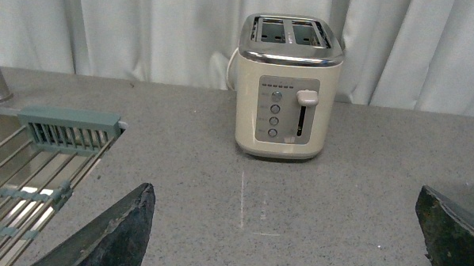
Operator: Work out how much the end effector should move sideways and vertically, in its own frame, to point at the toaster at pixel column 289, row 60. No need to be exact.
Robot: Right by 0.04m, down by 0.06m
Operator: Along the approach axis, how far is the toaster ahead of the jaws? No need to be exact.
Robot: 0.33m
